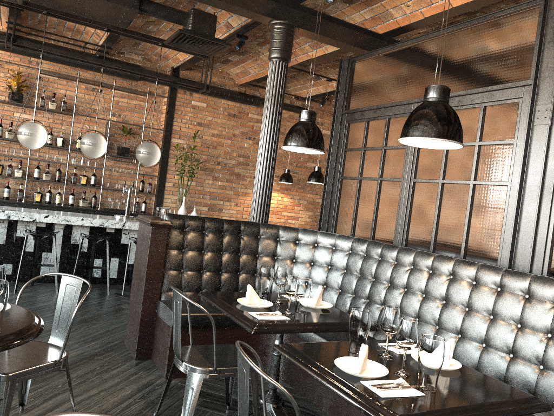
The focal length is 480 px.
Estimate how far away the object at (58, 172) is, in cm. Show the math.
Edges: (59, 164), (57, 182)
Real size: about 30.3 cm
Apparent size = sqrt((59 - 57)^2 + (182 - 164)^2) = 18 px
Depth = focal length * real size / apparent size = 480 * 30.3 / 18 = 808.0 cm
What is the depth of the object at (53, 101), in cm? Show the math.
Edges: (53, 92), (53, 109)
Real size: about 26.9 cm
Apparent size = 109 - 92 = 17 px
Depth = focal length * real size / apparent size = 480 * 26.9 / 17 = 759.5 cm
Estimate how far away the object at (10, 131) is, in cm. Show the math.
Edges: (11, 121), (10, 139)
Real size: about 27.5 cm
Apparent size = sqrt((11 - 10)^2 + (139 - 121)^2) = 18 px
Depth = focal length * real size / apparent size = 480 * 27.5 / 18 = 733.3 cm
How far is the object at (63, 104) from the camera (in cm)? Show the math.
Edges: (65, 94), (63, 111)
Real size: about 28.1 cm
Apparent size = sqrt((65 - 63)^2 + (111 - 94)^2) = 17 px
Depth = focal length * real size / apparent size = 480 * 28.1 / 17 = 793.4 cm
